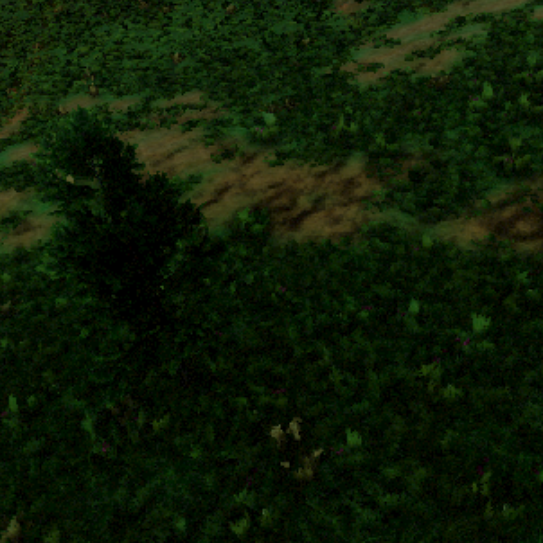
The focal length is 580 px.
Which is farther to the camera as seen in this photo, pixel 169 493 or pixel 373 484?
pixel 169 493

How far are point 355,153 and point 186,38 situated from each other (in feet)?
38.1

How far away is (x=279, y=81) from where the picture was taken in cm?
1594

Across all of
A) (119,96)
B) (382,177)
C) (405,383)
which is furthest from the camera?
(119,96)

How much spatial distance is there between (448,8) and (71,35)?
13.7 m

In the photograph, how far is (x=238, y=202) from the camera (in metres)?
10.9

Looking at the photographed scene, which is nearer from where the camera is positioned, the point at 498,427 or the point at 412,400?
the point at 498,427

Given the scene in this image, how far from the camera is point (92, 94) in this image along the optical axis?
725 inches

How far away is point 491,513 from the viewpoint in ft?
16.1

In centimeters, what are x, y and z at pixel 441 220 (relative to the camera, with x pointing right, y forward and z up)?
(270, 912, 82)

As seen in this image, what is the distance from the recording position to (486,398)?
6163mm

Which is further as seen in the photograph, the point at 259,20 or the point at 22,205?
the point at 259,20

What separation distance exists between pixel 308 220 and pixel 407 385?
419 cm

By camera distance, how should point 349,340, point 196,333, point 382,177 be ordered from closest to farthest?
point 196,333 → point 349,340 → point 382,177

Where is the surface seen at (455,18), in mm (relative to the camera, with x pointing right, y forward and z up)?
(5518, 17086, 7576)

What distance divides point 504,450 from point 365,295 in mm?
2872

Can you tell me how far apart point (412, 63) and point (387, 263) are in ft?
27.6

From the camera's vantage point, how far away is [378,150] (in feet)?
36.4

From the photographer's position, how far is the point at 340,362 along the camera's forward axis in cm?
700

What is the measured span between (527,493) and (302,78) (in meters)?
13.0

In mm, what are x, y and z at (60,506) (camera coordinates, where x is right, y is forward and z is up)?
(-2249, 6171, -2492)

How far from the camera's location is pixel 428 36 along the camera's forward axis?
16363mm

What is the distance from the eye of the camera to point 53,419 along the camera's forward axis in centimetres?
733
